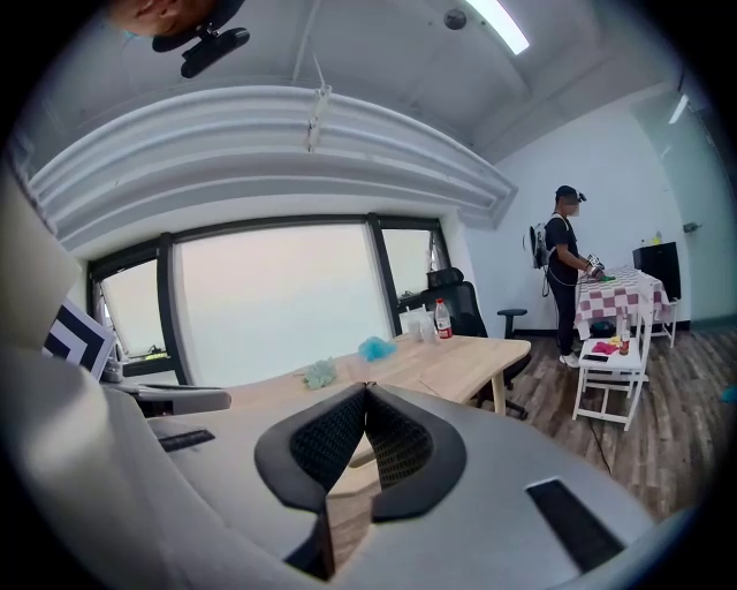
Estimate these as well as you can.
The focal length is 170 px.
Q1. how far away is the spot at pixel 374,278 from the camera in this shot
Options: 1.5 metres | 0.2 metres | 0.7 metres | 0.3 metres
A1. 1.5 metres

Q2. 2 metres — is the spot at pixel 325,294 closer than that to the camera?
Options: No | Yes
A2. Yes

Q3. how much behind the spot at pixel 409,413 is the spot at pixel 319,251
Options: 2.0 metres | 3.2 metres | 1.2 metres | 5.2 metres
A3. 1.2 metres

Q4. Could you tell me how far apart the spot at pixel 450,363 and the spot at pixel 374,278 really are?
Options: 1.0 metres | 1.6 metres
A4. 1.0 metres

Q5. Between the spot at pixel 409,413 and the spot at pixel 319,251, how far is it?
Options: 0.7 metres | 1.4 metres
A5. 1.4 metres

